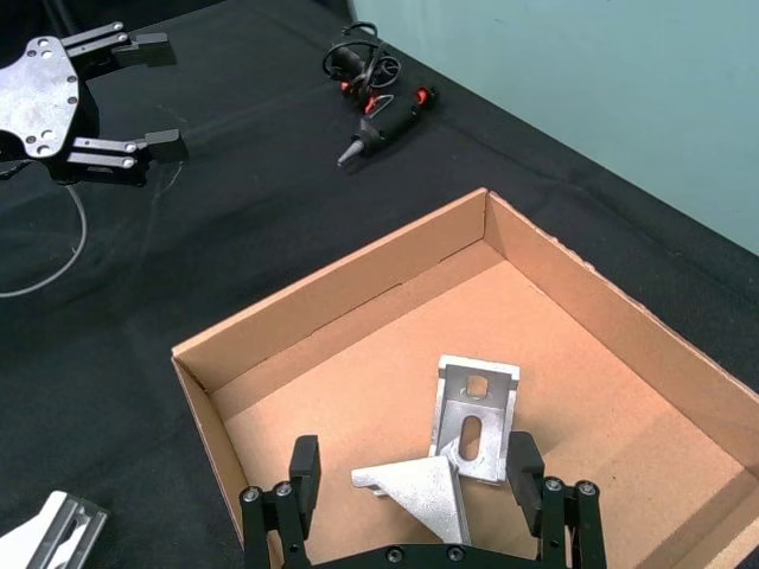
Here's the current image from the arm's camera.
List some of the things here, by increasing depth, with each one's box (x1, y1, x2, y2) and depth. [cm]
- silver metal bracket: [0, 491, 108, 569], 19.5 cm
- silver metal bracket: [429, 356, 519, 484], 22.4 cm
- cardboard box: [173, 190, 759, 569], 26.5 cm

